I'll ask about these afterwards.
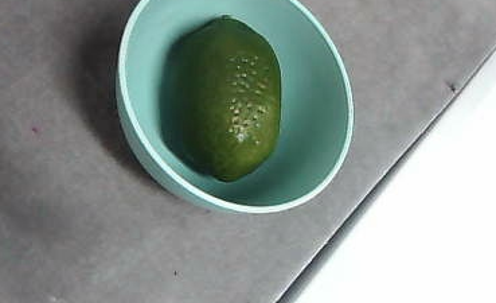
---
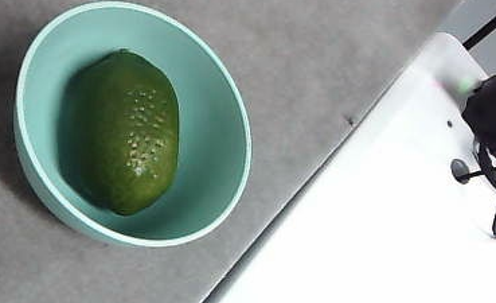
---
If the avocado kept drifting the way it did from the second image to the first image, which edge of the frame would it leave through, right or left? right
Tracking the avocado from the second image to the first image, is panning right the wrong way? no
